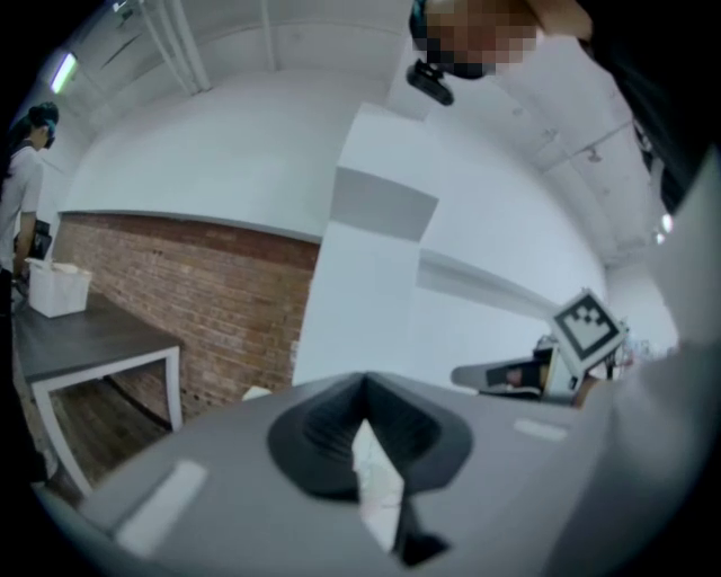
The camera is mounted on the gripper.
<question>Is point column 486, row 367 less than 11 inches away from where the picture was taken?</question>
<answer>Yep.</answer>
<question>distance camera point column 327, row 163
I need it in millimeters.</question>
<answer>733 millimeters.</answer>
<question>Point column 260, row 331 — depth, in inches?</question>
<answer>28.8 inches.</answer>
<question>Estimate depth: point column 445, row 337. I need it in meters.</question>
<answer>0.876 meters.</answer>
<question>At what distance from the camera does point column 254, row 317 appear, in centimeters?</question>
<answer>73.2 centimeters.</answer>
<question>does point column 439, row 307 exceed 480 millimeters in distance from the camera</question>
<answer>Yep.</answer>
